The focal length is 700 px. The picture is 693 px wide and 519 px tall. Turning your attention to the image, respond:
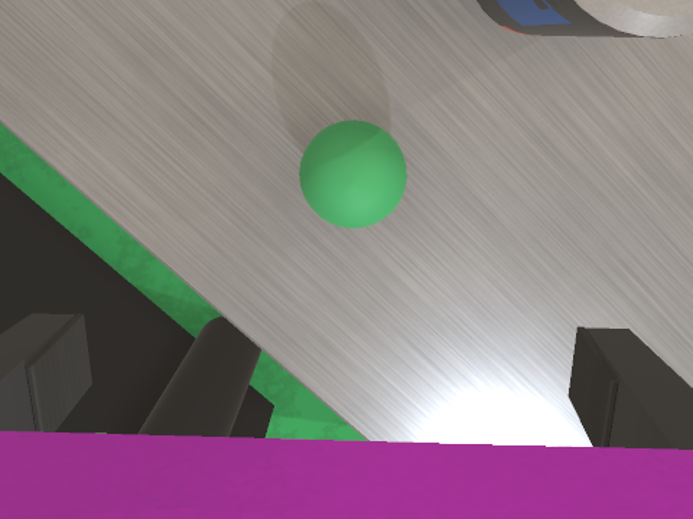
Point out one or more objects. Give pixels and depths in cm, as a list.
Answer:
- ball (352, 173): 24.5 cm

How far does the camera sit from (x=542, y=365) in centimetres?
30.8

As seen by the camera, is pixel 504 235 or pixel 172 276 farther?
pixel 172 276

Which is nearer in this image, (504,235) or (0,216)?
(504,235)

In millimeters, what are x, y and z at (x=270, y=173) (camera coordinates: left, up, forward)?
(31, 35, 287)

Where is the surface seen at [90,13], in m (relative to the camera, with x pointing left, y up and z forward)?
(0.098, 0.094, 0.272)

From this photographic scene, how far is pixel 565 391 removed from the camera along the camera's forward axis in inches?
12.25

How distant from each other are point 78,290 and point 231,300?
2.078 feet

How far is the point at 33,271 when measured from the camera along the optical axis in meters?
0.835

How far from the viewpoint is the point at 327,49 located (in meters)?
0.271

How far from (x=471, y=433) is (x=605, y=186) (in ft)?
0.411

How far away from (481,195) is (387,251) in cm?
4.5

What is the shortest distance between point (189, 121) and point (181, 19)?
0.127 ft

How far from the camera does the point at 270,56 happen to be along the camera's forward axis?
0.273 meters

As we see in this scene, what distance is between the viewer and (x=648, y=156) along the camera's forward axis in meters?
0.277

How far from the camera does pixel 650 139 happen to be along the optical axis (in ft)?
0.903

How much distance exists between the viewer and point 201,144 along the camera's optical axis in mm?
285
